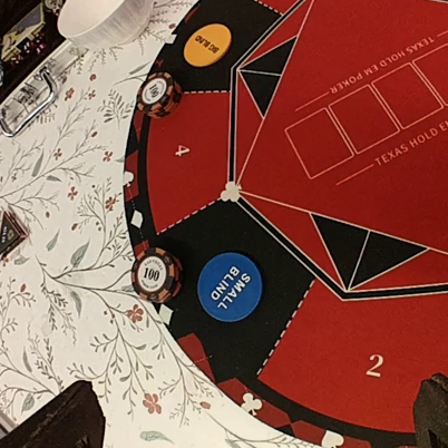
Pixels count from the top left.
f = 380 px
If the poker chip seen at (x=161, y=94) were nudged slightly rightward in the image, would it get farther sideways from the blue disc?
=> No.
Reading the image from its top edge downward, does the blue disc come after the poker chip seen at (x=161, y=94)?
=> Yes.
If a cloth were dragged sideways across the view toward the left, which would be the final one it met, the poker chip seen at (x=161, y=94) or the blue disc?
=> The poker chip.
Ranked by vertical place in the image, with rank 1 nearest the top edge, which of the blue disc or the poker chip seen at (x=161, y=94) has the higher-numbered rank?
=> The blue disc.
